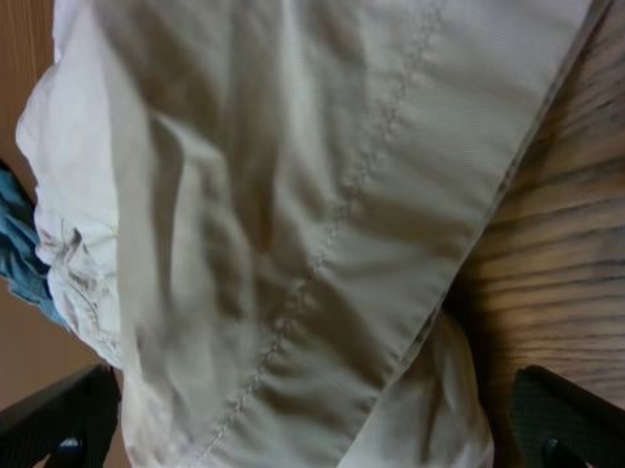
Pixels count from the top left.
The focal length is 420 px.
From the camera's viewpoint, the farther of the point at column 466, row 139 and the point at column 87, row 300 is the point at column 87, row 300.
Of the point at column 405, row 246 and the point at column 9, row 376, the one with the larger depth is the point at column 9, row 376.
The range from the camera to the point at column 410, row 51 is 10.7 cm.
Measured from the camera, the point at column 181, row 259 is 11.8 cm away.
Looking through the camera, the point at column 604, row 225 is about 10.8 cm away.
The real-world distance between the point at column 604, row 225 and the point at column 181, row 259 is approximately 11.3 cm.
